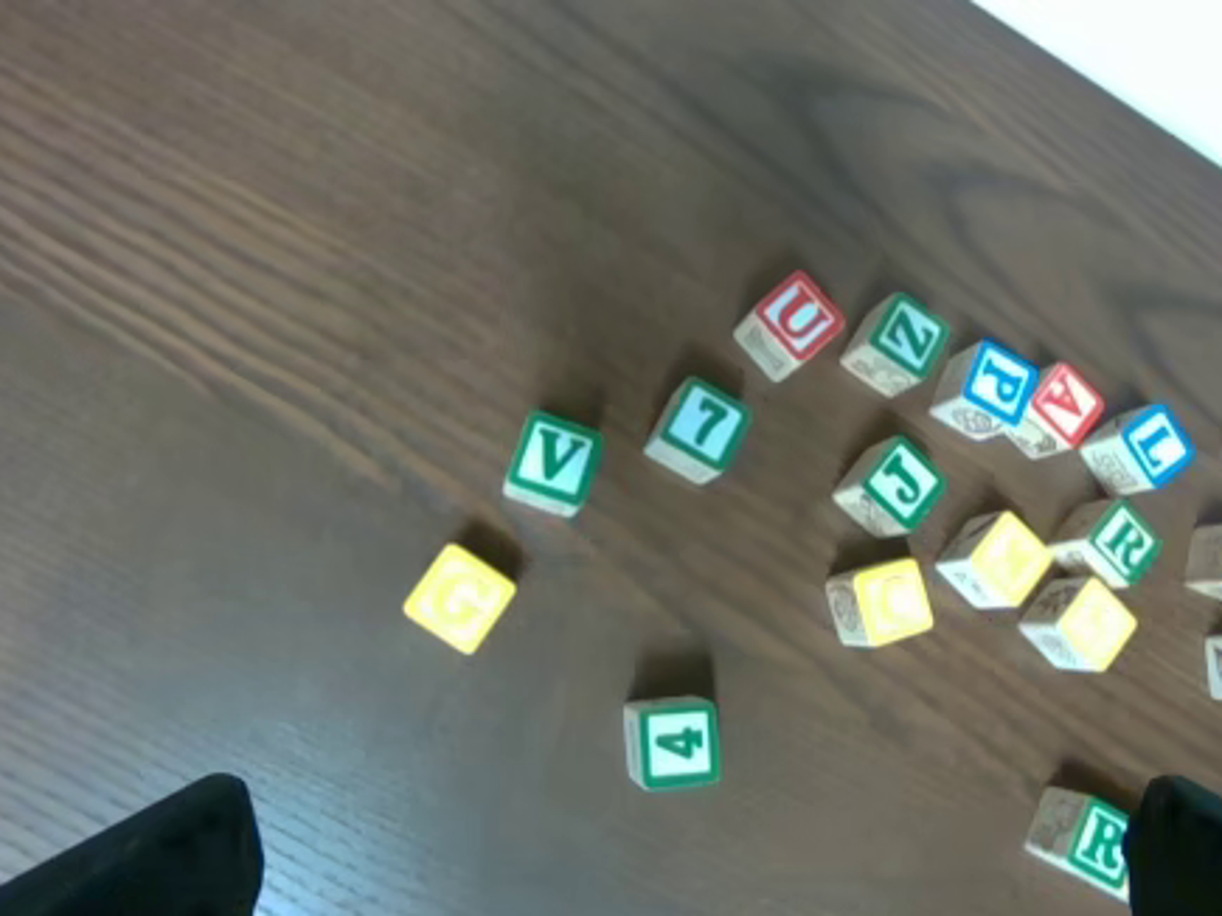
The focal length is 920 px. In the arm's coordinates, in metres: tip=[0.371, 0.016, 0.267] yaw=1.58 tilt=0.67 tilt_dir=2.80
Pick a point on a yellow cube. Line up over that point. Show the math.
Yellow cube: pixel (464, 591)
Where the gripper would land: (497, 701)
Error right in the image: about -0.015 m
Error up in the image: about 0.041 m
Image right, in the arm's axes = (cos(yaw), sin(yaw)) = (cos(1.58), sin(1.58)) = (-0.009, 1.000)
Image up, in the arm's axes = (-sin(yaw), cos(yaw)) = (-1.000, -0.009)
Move = error right * image right + error up * image up = -0.015 * (-0.009, 1.000) + 0.041 * (-1.000, -0.009) = (-0.041, -0.015) m
Goal = tip + move = (0.371, 0.016) + (-0.041, -0.015) = (0.330, 0.001) m
Distance to move = sqrt((-0.041)^2 + (-0.015)^2) = 0.044 m
Lined up to begin with (within 0.02 m)? 0.044 >= 0.02, so no
